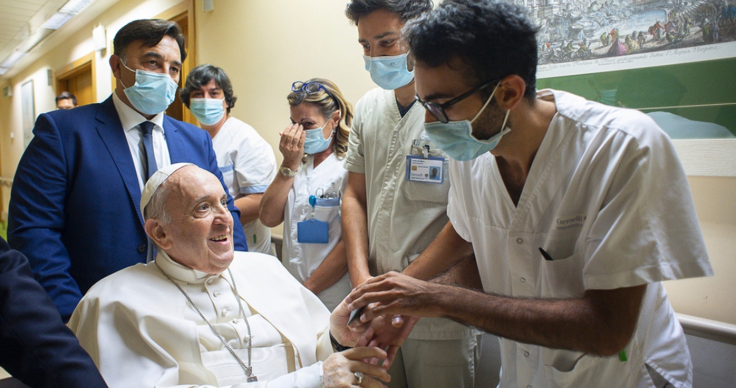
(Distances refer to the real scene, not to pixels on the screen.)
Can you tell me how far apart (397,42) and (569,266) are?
1.06 meters

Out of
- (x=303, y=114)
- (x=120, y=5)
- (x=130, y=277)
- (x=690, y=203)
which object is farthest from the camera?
(x=120, y=5)

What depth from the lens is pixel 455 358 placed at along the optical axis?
1.71 m

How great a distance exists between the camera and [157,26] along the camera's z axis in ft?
6.29

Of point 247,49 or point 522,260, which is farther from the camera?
point 247,49

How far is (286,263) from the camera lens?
7.73 ft

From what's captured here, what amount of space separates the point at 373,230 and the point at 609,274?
98cm

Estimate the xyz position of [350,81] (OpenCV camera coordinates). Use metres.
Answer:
(-0.10, -0.69, 2.85)

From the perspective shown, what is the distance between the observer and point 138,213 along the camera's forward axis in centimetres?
175

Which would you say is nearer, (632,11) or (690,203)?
(690,203)

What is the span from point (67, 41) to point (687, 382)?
353 inches

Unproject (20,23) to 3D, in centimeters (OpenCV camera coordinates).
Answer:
(-518, -255, 692)

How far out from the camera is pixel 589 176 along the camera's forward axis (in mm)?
1129

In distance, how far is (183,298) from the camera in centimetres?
155

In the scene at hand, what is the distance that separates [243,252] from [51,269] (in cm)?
65

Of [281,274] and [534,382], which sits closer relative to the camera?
[534,382]

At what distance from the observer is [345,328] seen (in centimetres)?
150

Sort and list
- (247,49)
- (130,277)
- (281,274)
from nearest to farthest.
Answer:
(130,277) → (281,274) → (247,49)

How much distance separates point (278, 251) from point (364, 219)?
64.9 inches

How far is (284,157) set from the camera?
2322mm

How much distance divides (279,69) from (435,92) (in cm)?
247

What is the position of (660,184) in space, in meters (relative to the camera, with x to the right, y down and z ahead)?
(0.63, -0.02, 1.00)

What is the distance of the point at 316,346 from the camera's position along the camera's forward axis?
169cm
